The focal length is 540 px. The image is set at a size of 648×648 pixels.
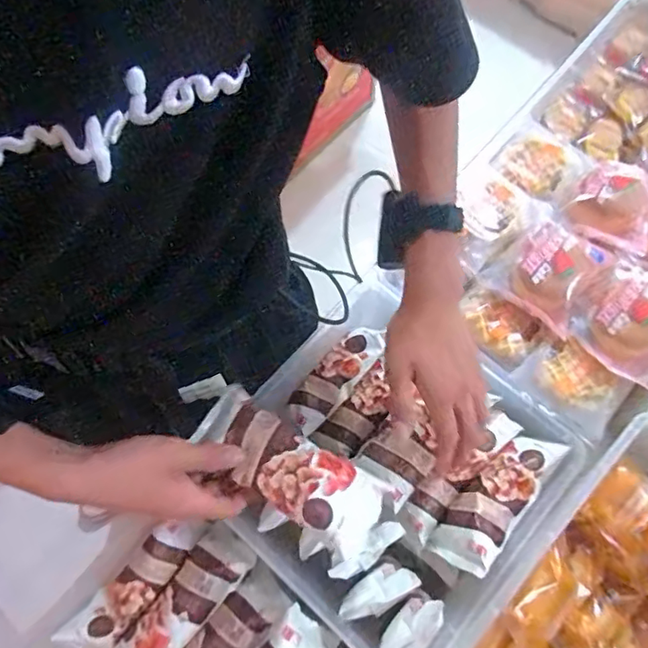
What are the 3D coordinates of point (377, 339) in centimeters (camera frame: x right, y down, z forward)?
(6.0, 1.7, 60.6)

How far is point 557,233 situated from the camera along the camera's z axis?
571mm

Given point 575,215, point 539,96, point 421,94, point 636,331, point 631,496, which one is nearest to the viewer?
point 421,94

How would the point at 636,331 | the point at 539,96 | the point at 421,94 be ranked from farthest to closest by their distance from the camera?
1. the point at 539,96
2. the point at 636,331
3. the point at 421,94

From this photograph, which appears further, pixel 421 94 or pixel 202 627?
pixel 202 627

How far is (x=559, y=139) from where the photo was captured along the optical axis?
2.236 ft

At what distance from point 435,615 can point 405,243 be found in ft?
1.062

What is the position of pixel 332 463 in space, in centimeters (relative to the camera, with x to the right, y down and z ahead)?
(0.7, 11.3, 43.4)

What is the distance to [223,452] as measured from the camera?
1.418 ft

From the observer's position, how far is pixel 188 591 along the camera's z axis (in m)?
0.515

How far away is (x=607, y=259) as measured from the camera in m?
0.570

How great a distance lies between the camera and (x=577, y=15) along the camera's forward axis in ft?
5.024

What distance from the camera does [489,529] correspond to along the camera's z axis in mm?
499

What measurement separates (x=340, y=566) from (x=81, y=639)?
0.256 m

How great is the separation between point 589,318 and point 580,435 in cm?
12.1

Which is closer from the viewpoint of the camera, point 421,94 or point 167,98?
point 167,98

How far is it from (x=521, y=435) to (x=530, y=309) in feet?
0.437

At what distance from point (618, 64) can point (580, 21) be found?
3.278ft

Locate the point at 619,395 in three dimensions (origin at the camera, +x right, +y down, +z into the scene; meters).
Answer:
(0.298, 0.072, 0.541)

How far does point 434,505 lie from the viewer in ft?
1.729

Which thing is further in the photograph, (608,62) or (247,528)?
(608,62)

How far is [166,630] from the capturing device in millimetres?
498

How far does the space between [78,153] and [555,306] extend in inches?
19.35
